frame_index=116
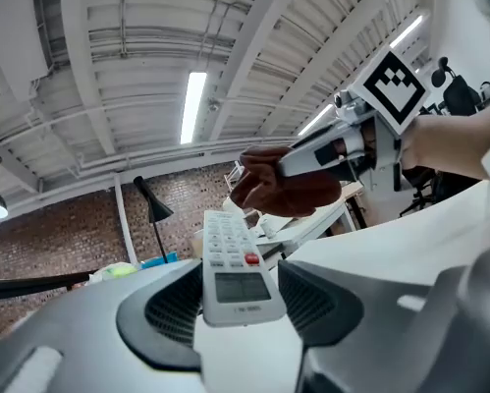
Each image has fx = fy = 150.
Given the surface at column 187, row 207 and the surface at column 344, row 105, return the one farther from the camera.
The surface at column 187, row 207
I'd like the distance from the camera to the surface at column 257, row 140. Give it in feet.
Roughly 11.6 ft
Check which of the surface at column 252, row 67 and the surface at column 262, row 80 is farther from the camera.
The surface at column 262, row 80
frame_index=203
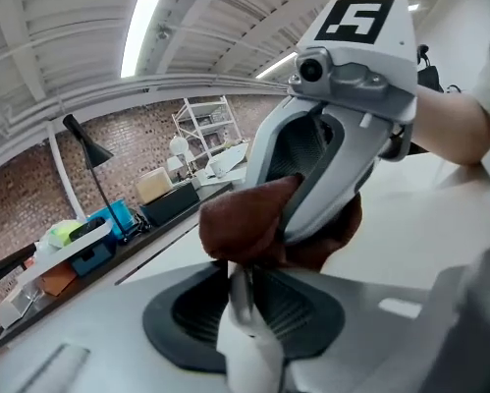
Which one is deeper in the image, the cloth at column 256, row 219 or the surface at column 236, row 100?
The surface at column 236, row 100
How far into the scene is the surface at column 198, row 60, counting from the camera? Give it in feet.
Roughly 7.6 ft
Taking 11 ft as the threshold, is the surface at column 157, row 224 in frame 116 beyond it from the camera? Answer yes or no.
No
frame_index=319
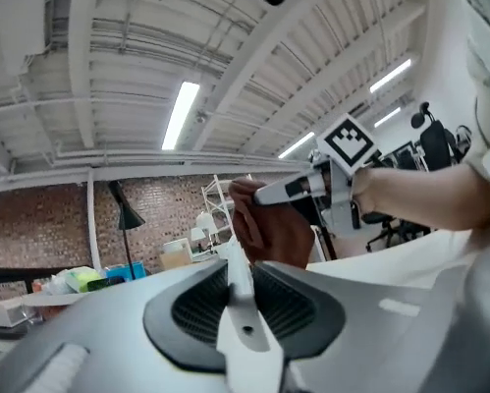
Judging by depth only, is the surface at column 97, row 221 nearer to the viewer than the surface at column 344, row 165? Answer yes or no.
No
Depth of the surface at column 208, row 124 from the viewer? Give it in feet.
Roughly 7.5 ft
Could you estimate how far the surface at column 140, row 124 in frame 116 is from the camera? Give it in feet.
Roughly 6.5 ft
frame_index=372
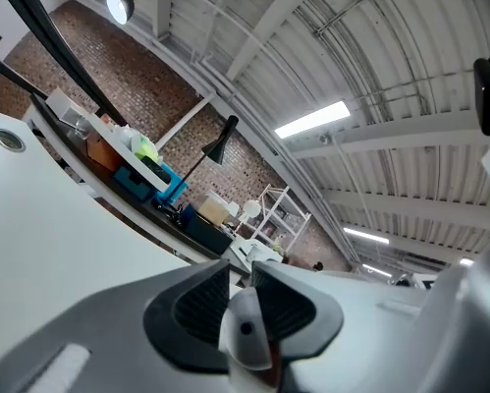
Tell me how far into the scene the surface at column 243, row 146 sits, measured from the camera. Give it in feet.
Roughly 9.6 ft
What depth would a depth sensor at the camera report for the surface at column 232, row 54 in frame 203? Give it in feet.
Roughly 8.0 ft
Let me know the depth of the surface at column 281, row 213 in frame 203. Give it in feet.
Roughly 0.3 ft
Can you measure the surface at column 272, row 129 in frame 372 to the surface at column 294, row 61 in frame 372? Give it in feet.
Roughly 4.1 ft
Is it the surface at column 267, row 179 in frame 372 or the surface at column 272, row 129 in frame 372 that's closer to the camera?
The surface at column 272, row 129 in frame 372
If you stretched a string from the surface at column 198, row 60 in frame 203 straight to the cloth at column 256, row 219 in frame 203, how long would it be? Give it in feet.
Roughly 12.3 ft
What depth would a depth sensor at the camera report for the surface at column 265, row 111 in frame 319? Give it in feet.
Roughly 9.6 ft
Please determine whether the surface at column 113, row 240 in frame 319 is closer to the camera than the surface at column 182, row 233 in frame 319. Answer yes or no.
Yes
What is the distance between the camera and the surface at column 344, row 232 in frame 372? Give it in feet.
Roughly 13.4 ft
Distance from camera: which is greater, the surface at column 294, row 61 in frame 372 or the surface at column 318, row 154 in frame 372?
The surface at column 318, row 154 in frame 372
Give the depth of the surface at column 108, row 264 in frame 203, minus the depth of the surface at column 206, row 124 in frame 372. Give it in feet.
-7.3 ft
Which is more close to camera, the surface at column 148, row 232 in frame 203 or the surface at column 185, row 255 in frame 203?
The surface at column 185, row 255 in frame 203
